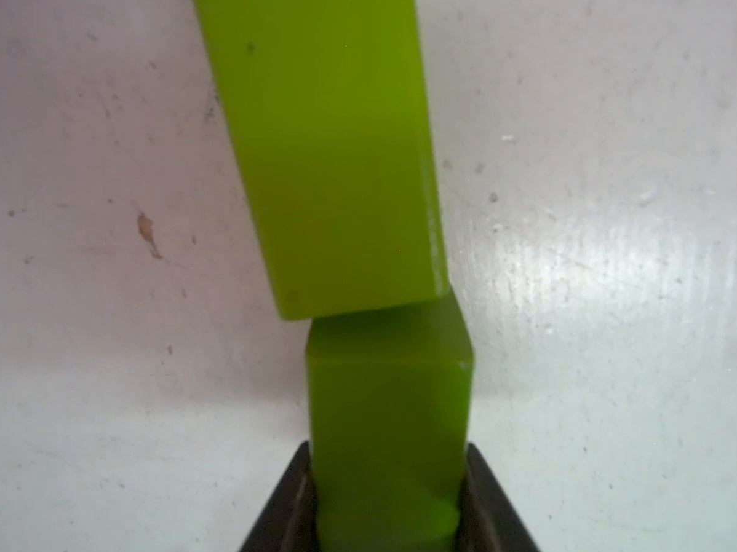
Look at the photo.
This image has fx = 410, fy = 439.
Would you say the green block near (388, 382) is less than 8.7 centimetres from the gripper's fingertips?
yes
